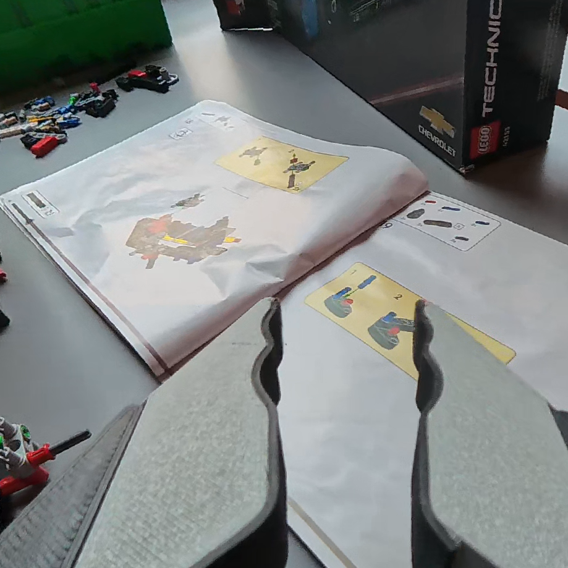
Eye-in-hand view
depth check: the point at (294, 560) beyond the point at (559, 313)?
No
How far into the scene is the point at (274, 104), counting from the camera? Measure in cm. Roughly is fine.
46 cm
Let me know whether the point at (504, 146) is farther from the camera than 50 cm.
No
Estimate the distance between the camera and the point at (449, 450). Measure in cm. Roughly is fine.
8 cm
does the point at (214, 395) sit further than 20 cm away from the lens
No
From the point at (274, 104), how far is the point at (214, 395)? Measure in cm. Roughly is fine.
40 cm
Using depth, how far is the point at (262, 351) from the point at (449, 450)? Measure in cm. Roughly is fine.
5 cm
